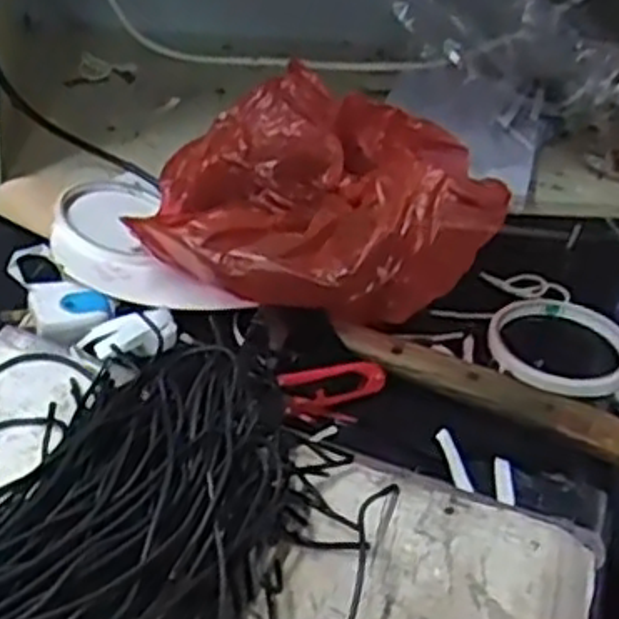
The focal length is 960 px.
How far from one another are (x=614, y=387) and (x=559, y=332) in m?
0.071

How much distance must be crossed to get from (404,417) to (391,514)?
9.2 centimetres

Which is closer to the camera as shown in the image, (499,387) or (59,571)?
(59,571)

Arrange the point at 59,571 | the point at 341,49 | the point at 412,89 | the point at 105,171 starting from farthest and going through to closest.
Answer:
1. the point at 341,49
2. the point at 412,89
3. the point at 105,171
4. the point at 59,571

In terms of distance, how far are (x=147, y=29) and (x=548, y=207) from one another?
0.434 meters

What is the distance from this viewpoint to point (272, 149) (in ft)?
2.097

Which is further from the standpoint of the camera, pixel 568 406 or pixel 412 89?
pixel 412 89

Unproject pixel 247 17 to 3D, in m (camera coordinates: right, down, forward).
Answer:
(-0.055, -0.258, 0.852)

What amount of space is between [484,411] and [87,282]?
9.40 inches

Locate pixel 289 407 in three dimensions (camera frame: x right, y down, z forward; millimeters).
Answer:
(-11, 52, 506)

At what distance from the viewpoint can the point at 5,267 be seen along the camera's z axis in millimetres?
585

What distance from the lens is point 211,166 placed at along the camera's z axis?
25.17 inches

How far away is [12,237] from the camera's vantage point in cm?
61.0

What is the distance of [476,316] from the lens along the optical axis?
0.611 m

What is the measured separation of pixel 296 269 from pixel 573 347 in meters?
0.213

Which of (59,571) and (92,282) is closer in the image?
(59,571)

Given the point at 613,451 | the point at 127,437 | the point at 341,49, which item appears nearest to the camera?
the point at 127,437

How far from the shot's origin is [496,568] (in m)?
0.417

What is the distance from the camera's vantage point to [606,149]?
0.768 metres

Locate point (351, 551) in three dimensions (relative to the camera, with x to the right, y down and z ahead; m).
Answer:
(0.018, 0.103, 0.409)

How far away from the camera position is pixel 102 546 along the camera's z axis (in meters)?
0.357

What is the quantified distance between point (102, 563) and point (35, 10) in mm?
685

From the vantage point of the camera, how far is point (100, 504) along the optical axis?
37.2 centimetres
